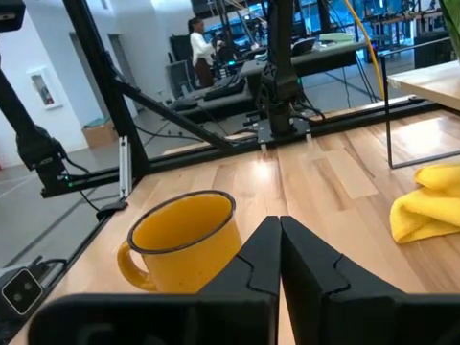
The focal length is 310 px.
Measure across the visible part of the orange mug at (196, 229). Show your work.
Actual size ≈ 14.6 cm
Opposite edges: (135, 285), (232, 197)
Apparent size = sqrt((232 - 135)^2 + (285 - 197)^2) = 131 px
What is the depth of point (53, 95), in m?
4.92
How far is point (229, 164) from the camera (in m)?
0.70
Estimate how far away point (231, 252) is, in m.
0.30
